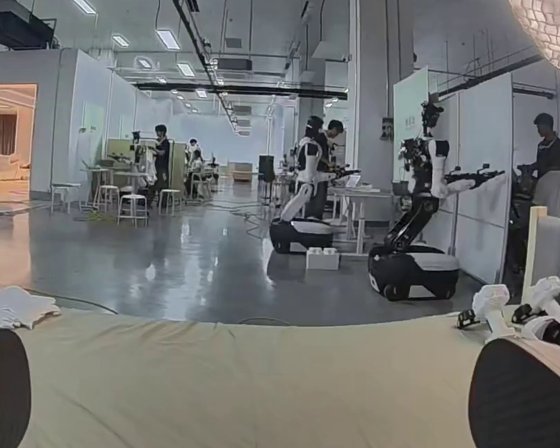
From where the picture was taken, pixel (251, 100) is about 23.9 feet away.
Pixel (532, 269) and pixel (251, 100) are 21.9 feet apart.
The extra depth of pixel (147, 82) over pixel (158, 346) is 19.8 feet.
Looking at pixel (532, 269) and pixel (328, 341), what sits nearer the lens is pixel (328, 341).
